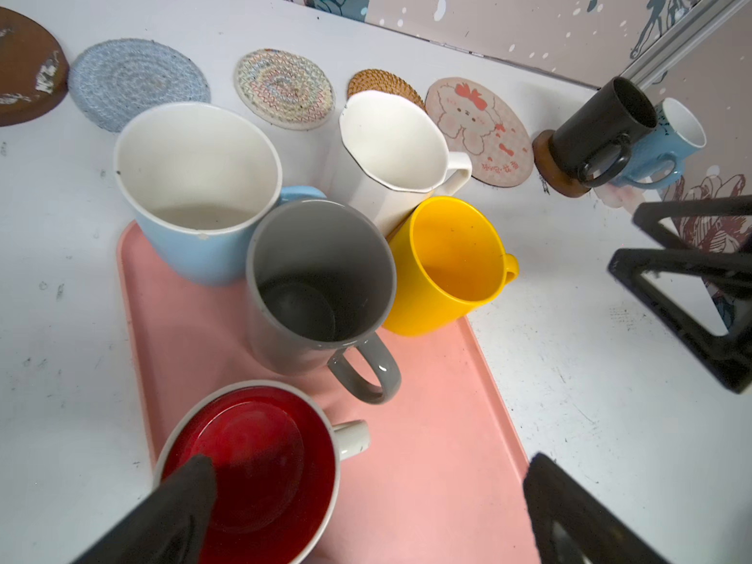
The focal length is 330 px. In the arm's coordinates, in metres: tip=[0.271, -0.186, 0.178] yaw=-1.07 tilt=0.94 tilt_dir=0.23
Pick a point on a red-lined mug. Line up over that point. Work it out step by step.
Red-lined mug: at (256, 452)
Spot straight below the gripper: (284, 455)
Error right in the image ≈ -0.020 m
Error up in the image ≈ 0.002 m
Image right, in the arm's axes = (cos(yaw), sin(yaw)) = (cos(-1.07), sin(-1.07)) = (0.480, -0.877)
Image up, in the arm's axes = (-sin(yaw), cos(yaw)) = (0.877, 0.480)
Move = error right × image right + error up × image up = -0.020 × (0.480, -0.877) + 0.002 × (0.877, 0.480) = (-0.008, 0.018) m
Target = tip + move = (0.271, -0.186) + (-0.008, 0.018) = (0.263, -0.168) m
Length of the move = √((-0.008)² + 0.018²) = 0.01970 m
Already lined up (within 0.02 m)? 0.01970 < 0.02, so yes
